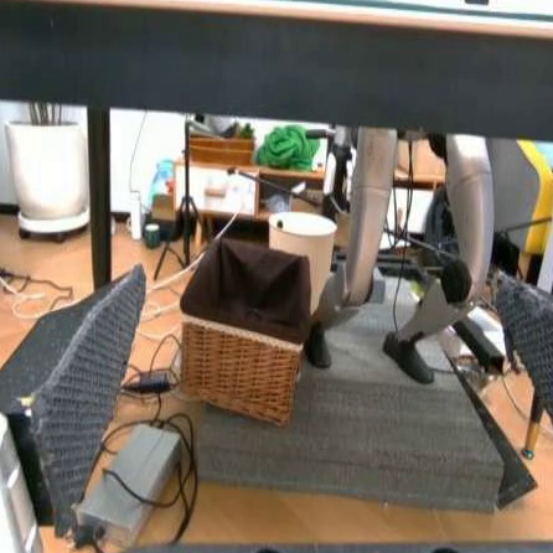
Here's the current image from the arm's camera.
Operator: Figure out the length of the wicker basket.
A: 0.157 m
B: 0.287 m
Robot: B: 0.287 m
